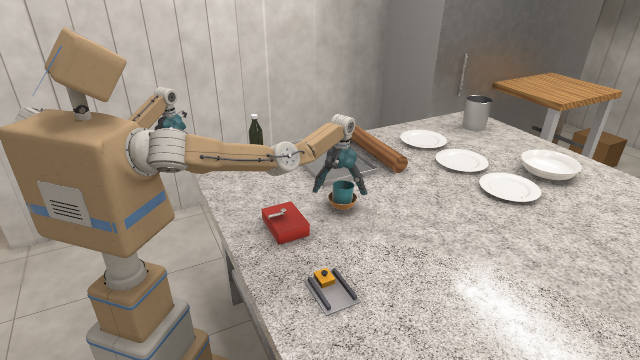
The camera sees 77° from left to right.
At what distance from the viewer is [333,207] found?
168.3cm

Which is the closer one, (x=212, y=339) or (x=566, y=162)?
(x=566, y=162)

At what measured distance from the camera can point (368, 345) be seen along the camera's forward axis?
1.091 metres

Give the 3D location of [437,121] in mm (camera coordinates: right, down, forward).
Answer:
(751, -374, 2556)

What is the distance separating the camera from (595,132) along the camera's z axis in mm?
3085

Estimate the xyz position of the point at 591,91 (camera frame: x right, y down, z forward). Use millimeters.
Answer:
(1970, -642, 2902)

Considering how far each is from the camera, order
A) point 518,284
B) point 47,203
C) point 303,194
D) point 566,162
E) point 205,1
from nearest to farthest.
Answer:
point 47,203 → point 518,284 → point 303,194 → point 566,162 → point 205,1

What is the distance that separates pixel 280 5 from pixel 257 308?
92.34 inches

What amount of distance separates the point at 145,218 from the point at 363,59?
2665 mm

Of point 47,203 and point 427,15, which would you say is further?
point 427,15

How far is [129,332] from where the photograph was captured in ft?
4.352

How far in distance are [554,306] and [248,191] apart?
1.229 metres

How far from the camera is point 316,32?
10.145ft

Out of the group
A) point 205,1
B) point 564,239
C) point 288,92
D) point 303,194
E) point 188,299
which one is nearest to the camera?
point 564,239

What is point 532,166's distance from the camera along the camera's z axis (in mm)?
1877

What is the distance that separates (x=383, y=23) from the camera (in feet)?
10.900

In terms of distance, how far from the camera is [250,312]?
1.970 metres

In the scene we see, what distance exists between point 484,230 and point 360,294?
611 mm

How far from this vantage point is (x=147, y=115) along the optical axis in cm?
165.0

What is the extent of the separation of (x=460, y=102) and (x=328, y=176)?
1627mm

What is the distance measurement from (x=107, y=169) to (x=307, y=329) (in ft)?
2.230

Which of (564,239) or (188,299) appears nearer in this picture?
(564,239)

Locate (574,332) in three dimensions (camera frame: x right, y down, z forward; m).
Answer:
(0.720, 0.432, 1.132)
